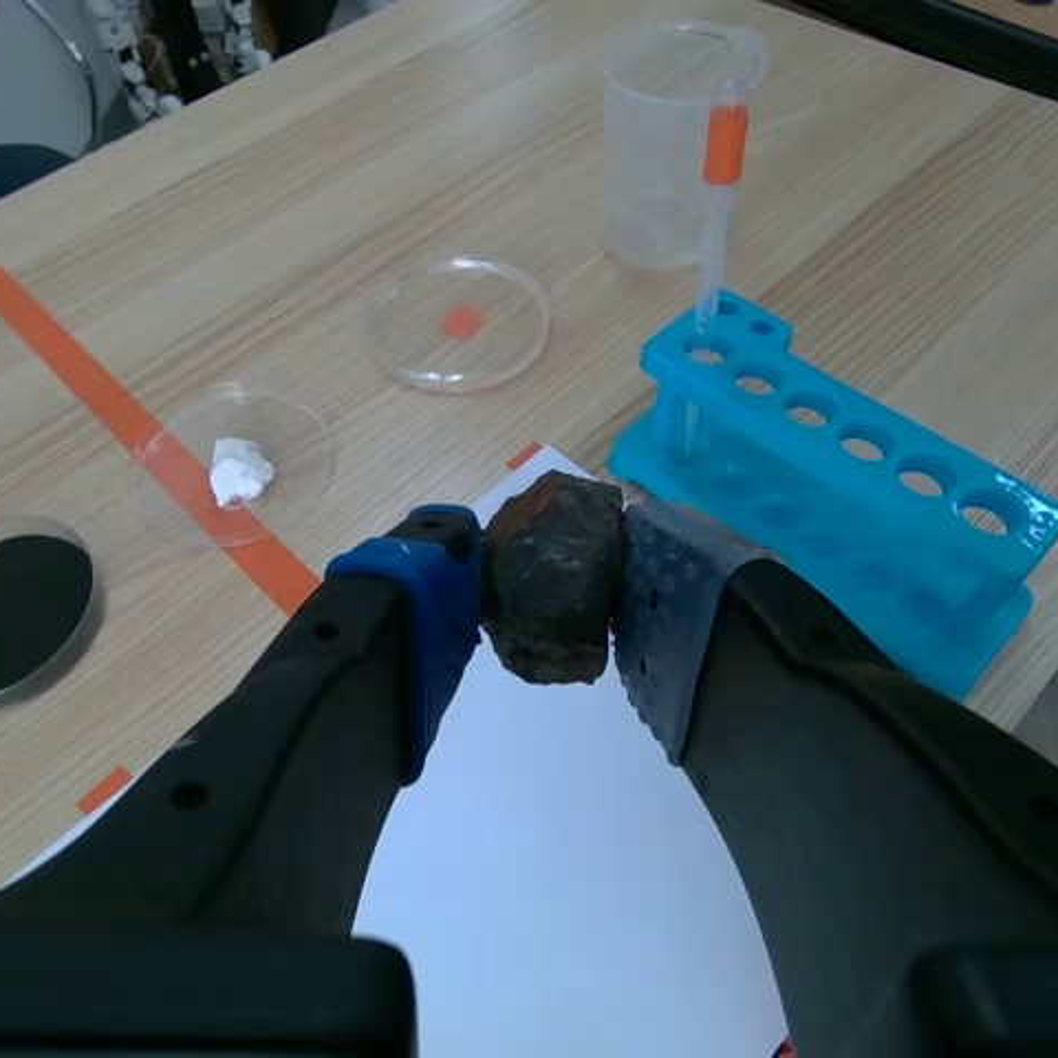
If I'm looking through this camera, how far away is the dark mineral near [552, 583]?
I'd say 5.4 inches.

Looking at this picture, how long is the dark mineral near [552, 583]?
Somewhere around 1.4 inches.

Not the length, the width: how wide is the dark mineral near [552, 583]?
Somewhere near 0.9 inches.

